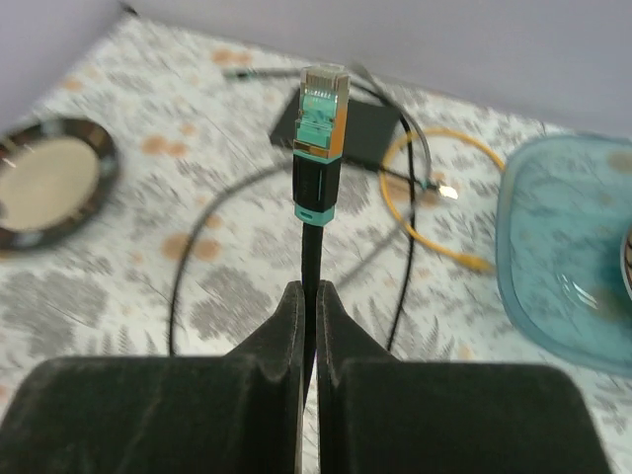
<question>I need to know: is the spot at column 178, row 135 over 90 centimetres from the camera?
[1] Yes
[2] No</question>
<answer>[2]</answer>
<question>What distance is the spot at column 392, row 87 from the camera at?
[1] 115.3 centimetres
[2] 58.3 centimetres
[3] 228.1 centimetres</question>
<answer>[2]</answer>
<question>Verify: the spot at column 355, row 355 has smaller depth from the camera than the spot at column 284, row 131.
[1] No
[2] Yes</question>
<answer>[2]</answer>
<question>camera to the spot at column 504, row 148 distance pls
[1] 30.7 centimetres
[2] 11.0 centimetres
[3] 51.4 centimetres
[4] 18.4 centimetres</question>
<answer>[3]</answer>
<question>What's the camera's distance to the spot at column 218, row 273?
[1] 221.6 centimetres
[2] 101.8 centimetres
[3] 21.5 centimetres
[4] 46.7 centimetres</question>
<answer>[4]</answer>
